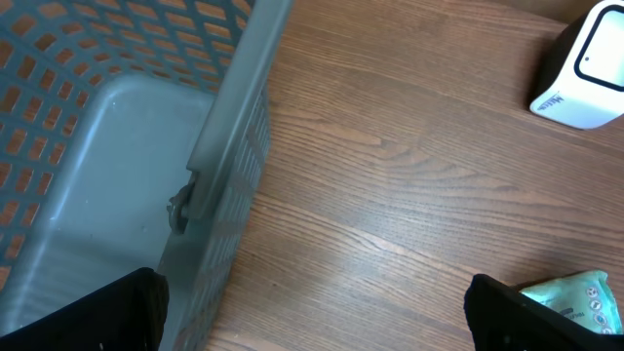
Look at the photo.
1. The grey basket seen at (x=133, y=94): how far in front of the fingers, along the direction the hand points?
33.6 cm
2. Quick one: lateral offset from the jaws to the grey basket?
23.1 cm to the left
